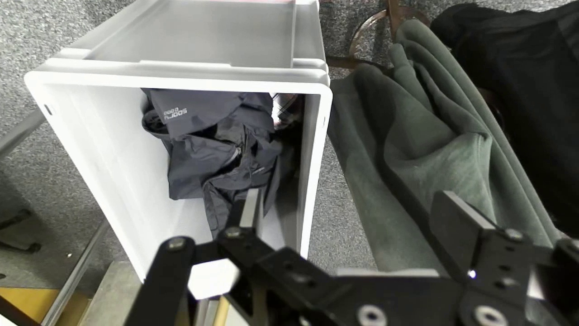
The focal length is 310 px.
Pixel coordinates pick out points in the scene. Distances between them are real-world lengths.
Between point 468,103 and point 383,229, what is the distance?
21.5 cm

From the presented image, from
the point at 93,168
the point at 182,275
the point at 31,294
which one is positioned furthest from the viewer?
the point at 31,294

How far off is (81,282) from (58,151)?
1.360 m

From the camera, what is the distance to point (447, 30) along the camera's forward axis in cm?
69.2

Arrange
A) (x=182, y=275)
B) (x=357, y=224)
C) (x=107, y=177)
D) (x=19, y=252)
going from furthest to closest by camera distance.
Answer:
(x=19, y=252)
(x=357, y=224)
(x=107, y=177)
(x=182, y=275)

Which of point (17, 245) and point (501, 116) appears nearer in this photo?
point (501, 116)

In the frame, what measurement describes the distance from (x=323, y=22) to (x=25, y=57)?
1.109 meters

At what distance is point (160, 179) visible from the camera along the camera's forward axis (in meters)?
0.793

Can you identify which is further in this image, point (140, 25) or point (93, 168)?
point (140, 25)

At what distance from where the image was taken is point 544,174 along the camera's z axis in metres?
0.460

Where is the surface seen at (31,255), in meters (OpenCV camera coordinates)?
(-1.713, 0.627, 2.100)

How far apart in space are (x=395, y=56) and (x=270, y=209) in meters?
0.593

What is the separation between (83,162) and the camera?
498mm

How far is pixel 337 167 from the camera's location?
1.475m

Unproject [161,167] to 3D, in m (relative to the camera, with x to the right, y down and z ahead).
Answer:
(-0.317, 0.013, 0.794)

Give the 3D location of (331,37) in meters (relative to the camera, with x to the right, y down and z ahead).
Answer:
(0.160, -0.430, 1.067)

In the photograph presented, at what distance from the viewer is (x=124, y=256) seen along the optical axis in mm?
2068

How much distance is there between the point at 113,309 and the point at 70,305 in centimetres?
77.9

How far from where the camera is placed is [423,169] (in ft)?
1.194

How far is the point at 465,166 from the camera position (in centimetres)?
33.1

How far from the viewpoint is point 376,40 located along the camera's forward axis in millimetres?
1069

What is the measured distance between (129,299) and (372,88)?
202.7 centimetres

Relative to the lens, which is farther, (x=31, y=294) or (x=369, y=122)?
(x=31, y=294)
